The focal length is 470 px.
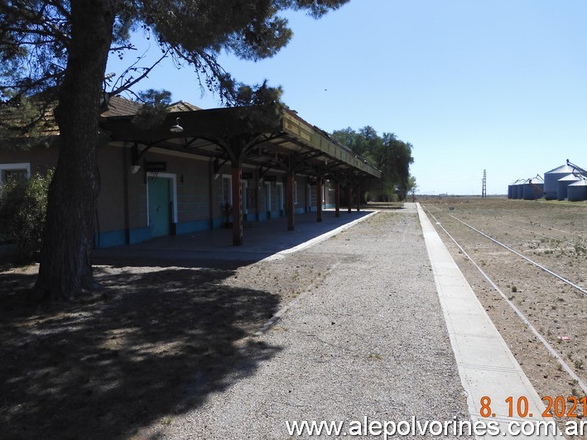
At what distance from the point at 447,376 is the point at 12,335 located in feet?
16.2

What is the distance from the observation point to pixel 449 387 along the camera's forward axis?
163 inches

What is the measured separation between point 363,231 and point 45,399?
1770cm

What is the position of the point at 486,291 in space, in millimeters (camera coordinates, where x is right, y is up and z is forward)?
(3532, -1311, 8536)

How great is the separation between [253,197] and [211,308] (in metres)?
19.0

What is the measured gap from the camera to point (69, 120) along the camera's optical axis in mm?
7186

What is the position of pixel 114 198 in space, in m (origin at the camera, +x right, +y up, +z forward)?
(-5.35, 0.66, 13.97)

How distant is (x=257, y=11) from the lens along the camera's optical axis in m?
9.62

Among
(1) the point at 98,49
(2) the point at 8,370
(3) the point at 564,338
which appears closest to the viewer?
(2) the point at 8,370

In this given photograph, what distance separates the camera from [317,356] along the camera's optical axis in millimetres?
4949

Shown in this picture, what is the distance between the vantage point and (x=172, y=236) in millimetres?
17104

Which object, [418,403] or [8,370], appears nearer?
[418,403]

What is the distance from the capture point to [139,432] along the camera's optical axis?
11.0 feet

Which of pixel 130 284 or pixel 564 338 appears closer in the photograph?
pixel 564 338

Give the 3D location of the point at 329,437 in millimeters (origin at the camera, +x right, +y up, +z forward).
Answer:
(255, -1552, 3336)

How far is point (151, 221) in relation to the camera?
16.2 meters

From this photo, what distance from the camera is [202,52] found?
9.79 metres

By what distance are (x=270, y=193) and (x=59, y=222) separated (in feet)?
70.8

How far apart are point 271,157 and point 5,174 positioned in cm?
963

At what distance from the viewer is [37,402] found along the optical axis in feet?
12.7

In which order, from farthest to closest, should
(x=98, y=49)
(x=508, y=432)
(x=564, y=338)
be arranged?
(x=98, y=49)
(x=564, y=338)
(x=508, y=432)

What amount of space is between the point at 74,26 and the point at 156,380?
18.7 ft

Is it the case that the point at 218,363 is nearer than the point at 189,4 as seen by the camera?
Yes
